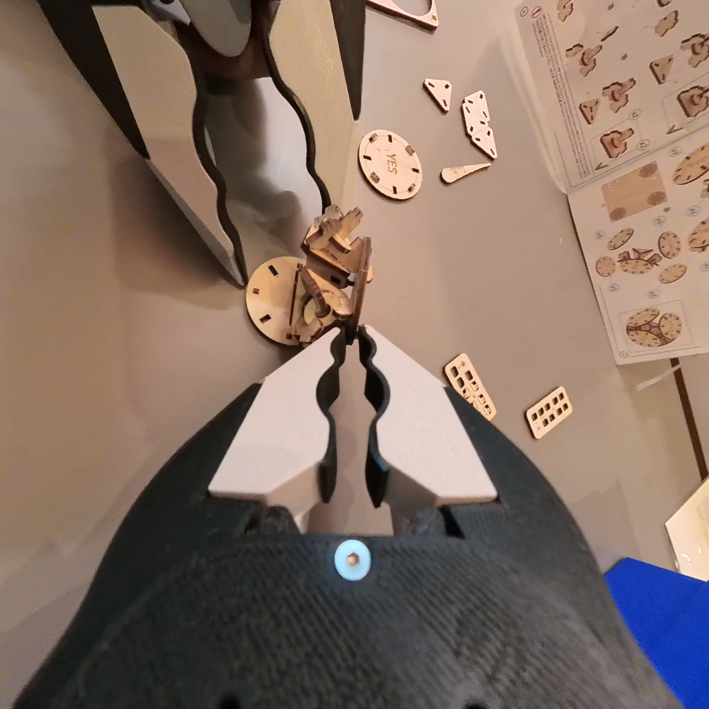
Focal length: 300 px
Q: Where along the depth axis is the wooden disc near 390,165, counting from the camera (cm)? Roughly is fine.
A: around 22 cm
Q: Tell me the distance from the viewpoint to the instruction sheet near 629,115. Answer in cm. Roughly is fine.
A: around 26 cm
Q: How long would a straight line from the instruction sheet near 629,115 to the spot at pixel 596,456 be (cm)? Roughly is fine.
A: around 30 cm
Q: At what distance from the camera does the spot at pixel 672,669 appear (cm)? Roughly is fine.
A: around 17 cm
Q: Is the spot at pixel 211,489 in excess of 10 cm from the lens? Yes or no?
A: no
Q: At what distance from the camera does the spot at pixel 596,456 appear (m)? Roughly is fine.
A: around 0.27 m
